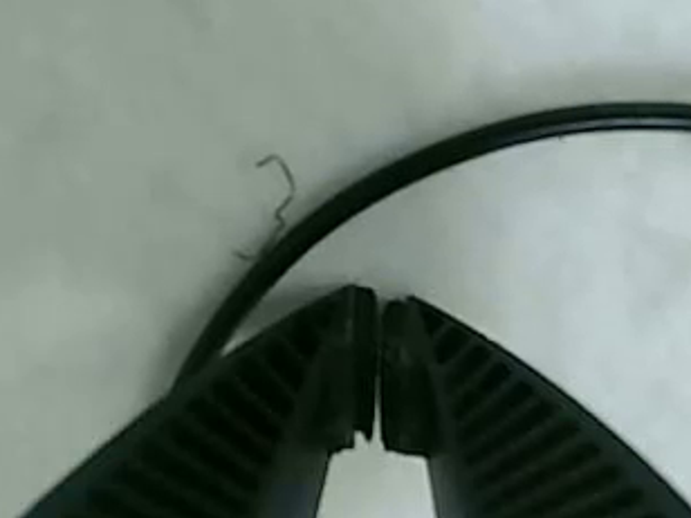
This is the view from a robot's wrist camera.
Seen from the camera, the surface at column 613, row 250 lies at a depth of 12.0cm.
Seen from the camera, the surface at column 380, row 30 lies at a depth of 11.3cm.
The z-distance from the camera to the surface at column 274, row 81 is 11.6cm.
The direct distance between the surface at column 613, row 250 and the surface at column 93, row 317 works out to 6.5cm.
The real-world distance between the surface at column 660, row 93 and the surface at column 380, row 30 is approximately 3.3cm.
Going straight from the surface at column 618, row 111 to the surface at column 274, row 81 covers 4.0cm.
